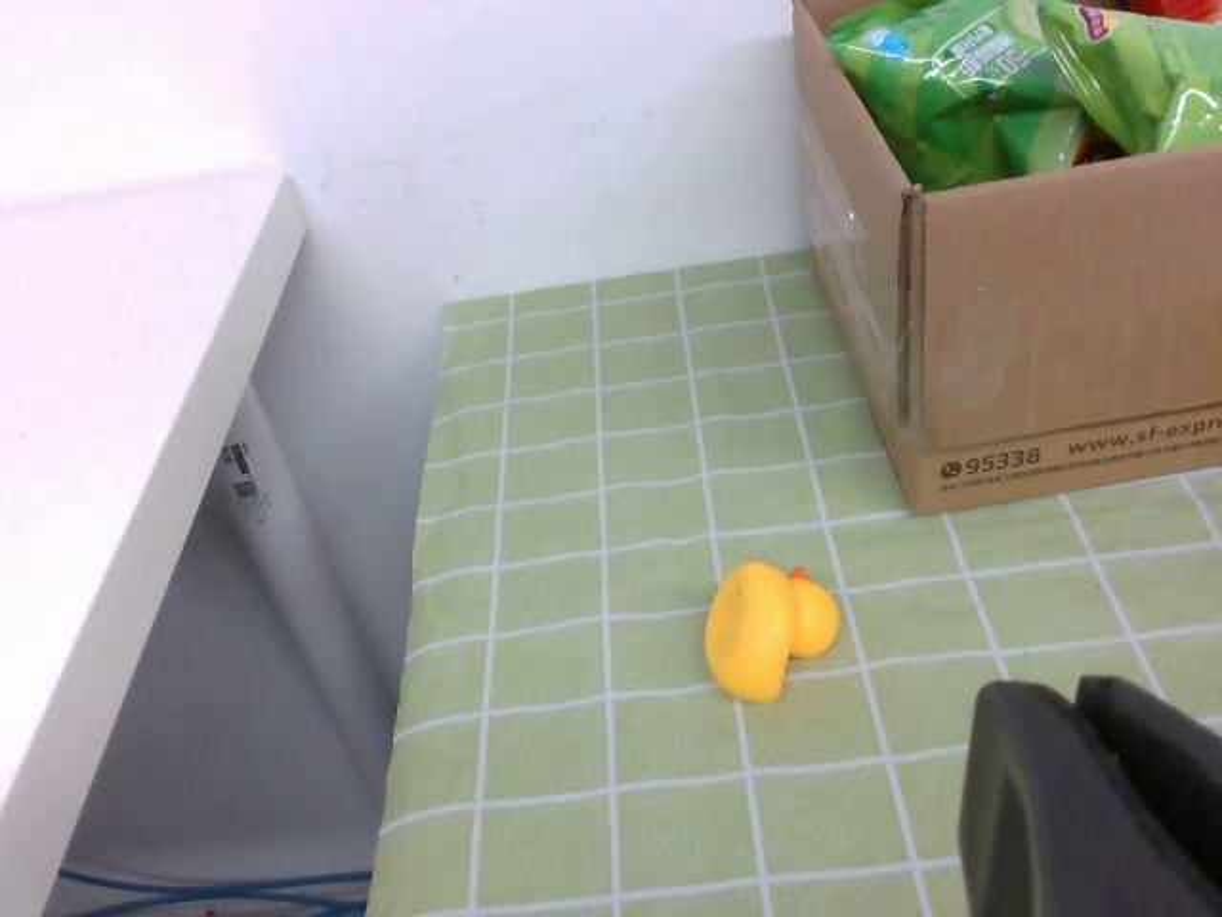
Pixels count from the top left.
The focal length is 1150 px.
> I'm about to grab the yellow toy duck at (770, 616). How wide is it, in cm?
5.3 centimeters
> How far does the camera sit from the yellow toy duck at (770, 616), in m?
0.420 meters
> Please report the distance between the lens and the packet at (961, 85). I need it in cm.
46.6 centimeters
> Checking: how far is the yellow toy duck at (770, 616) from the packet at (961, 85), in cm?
22.9 centimeters
